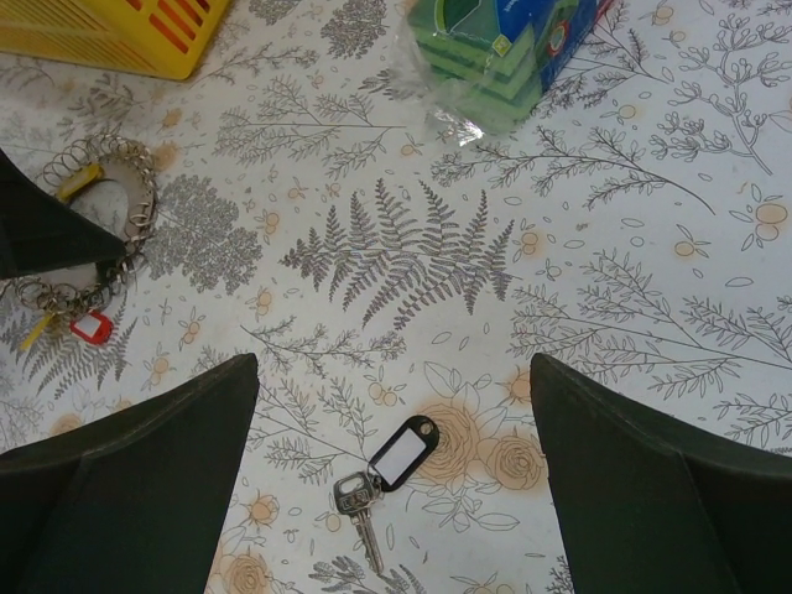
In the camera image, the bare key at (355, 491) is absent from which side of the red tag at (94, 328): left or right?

Left

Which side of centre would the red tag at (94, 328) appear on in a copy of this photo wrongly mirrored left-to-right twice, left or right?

Left

